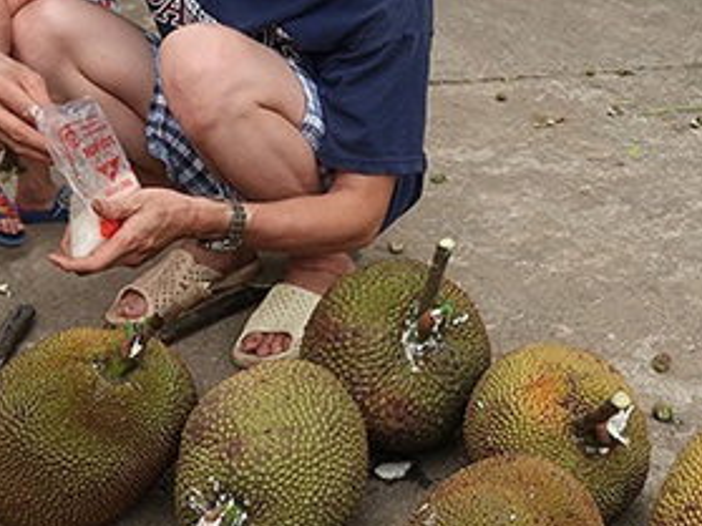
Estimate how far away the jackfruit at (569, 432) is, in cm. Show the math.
Edge pixels: (475, 385), (651, 466)
Real span ≈ 29.1 cm
Span in the image = √((651 − 475)² + (466 − 385)²) = 194 px
Focal length ≈ 1120 px
Depth = focal length × real span ÷ span in the image = 1120 × 29.1 ÷ 194 = 168.0 cm
